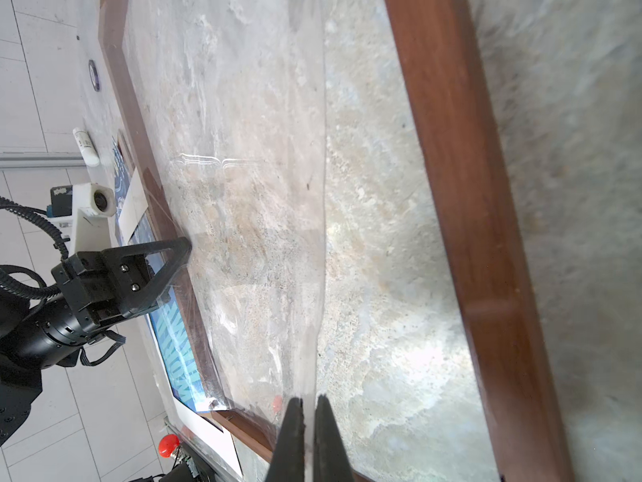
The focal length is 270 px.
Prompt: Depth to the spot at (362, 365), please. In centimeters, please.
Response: About 14.1 centimeters

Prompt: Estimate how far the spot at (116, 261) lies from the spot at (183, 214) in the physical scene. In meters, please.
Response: About 0.082 meters

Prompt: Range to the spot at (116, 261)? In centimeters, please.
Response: About 27.5 centimeters

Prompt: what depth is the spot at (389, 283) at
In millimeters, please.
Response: About 121 millimeters

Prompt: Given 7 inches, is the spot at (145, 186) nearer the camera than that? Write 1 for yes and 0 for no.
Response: 0

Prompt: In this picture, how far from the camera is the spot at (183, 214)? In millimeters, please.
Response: About 284 millimeters

